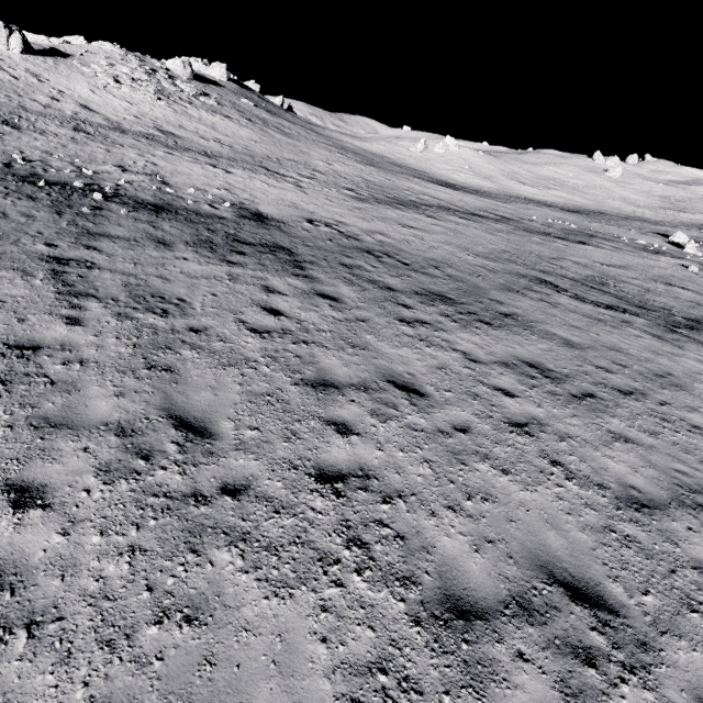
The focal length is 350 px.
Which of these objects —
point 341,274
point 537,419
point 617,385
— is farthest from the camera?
point 341,274

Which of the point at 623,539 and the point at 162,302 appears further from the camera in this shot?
the point at 162,302

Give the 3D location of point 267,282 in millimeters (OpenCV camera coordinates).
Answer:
(-2465, -2014, 10312)

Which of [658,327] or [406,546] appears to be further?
[658,327]

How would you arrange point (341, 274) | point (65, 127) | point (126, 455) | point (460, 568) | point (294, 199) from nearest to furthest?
point (460, 568), point (126, 455), point (341, 274), point (294, 199), point (65, 127)

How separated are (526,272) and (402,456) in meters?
14.4

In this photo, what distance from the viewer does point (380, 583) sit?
407 centimetres

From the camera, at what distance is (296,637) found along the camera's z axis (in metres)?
3.50

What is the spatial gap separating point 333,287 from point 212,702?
944 cm

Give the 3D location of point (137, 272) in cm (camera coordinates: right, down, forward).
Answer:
(-563, -207, 926)

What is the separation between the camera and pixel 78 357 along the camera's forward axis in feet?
20.4

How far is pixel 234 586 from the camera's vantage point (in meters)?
3.77

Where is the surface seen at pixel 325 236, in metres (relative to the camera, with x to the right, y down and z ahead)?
(-1.13, -5.04, 15.42)

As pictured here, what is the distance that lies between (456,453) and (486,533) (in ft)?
4.61

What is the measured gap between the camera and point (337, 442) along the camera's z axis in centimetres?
573

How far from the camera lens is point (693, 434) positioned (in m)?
7.99

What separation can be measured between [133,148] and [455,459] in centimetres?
2717

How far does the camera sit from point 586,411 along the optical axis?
25.9 ft

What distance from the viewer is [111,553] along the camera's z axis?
3.80 metres

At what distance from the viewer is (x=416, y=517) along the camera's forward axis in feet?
16.0

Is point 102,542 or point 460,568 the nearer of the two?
point 102,542

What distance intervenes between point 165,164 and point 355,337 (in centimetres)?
1994

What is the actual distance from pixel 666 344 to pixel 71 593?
16653mm
